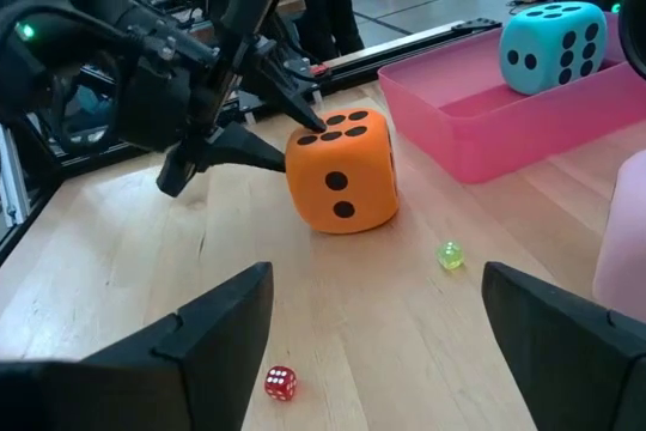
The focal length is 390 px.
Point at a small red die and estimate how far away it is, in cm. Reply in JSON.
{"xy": [280, 383], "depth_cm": 21.6}
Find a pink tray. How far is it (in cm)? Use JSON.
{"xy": [487, 129], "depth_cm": 31.1}
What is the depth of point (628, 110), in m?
0.337
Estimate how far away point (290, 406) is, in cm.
21.7
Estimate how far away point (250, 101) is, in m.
0.590
